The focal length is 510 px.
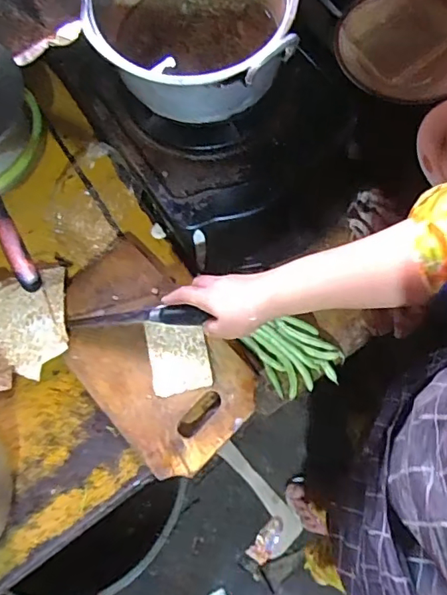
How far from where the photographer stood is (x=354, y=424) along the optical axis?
103.9 cm

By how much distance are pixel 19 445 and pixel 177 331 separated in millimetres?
226

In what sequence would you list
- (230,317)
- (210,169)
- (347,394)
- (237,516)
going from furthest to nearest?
1. (237,516)
2. (347,394)
3. (210,169)
4. (230,317)

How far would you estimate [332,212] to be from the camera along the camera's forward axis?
2.146 feet

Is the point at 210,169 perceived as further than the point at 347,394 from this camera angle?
No

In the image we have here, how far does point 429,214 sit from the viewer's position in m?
0.405

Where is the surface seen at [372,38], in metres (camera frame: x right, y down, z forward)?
(0.223, -0.387, 0.686)

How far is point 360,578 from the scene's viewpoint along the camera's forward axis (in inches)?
24.35

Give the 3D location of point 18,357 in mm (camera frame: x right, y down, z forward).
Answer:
(-247, 65, 655)

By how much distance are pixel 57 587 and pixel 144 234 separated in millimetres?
567

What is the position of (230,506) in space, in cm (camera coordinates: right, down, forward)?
(2.0, 44.3, 122.5)

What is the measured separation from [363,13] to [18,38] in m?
0.540

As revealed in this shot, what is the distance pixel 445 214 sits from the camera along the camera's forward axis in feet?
1.306

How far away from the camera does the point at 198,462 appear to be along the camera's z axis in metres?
0.605

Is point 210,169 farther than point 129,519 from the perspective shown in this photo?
No

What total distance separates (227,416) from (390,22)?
1.958 ft

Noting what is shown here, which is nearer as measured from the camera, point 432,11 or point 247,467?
point 432,11

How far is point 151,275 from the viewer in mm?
660

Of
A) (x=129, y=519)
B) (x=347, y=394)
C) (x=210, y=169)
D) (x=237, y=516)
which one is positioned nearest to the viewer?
(x=210, y=169)

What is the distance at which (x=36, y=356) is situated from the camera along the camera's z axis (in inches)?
25.67

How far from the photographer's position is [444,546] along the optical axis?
0.348 metres

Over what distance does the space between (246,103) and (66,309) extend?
338mm

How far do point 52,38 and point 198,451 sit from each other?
685 mm
